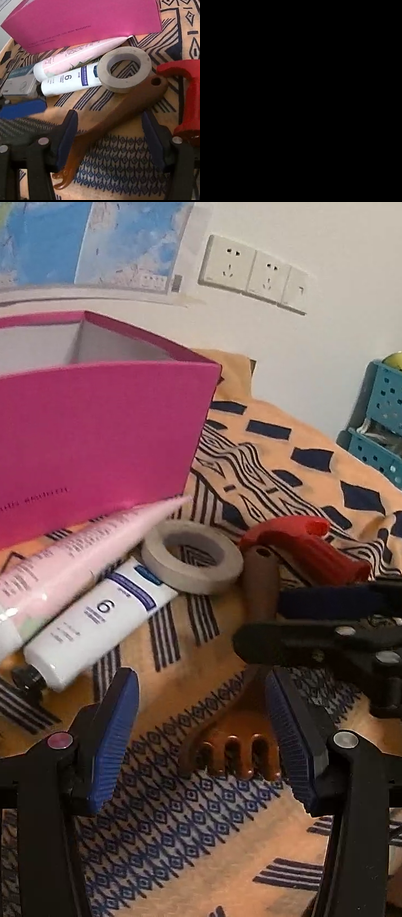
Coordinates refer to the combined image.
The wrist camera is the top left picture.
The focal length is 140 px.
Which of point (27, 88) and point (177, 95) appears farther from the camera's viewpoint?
point (27, 88)

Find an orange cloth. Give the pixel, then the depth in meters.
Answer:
(196, 42), 0.127 meters

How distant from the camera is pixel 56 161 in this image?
71 mm

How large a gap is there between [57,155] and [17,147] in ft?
0.088

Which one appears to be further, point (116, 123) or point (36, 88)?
point (36, 88)

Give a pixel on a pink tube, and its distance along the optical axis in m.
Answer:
(77, 62), 0.169 m

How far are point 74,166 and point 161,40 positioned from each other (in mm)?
169

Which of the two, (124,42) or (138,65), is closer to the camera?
(138,65)

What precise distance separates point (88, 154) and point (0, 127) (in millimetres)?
198

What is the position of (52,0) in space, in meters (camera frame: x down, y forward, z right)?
(-0.125, 0.146, -0.065)

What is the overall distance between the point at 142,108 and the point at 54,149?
7.9 centimetres

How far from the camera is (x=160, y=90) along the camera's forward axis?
11.6 cm

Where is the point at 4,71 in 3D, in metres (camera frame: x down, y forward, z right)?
(-0.066, 0.332, -0.267)

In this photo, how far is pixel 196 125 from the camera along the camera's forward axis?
0.075 meters

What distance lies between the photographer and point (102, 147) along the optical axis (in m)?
0.129

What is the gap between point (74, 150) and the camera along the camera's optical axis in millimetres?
124

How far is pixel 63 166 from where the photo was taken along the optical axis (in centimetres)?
7.9

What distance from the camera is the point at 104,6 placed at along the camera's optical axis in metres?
0.145

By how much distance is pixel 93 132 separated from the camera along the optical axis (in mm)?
126
